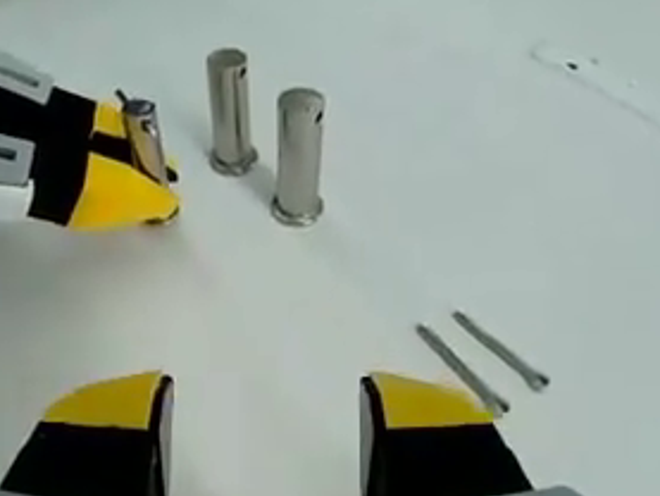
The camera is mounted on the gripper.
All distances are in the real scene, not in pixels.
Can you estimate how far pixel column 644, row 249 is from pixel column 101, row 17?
roughly 45.4 centimeters

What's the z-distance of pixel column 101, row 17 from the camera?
roughly 38.0 centimeters

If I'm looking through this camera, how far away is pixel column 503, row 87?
roughly 34.5 centimeters

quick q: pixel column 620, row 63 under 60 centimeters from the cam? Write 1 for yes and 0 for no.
1

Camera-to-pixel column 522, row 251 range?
roughly 24.4 centimeters

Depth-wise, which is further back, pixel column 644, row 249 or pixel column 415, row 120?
pixel column 415, row 120

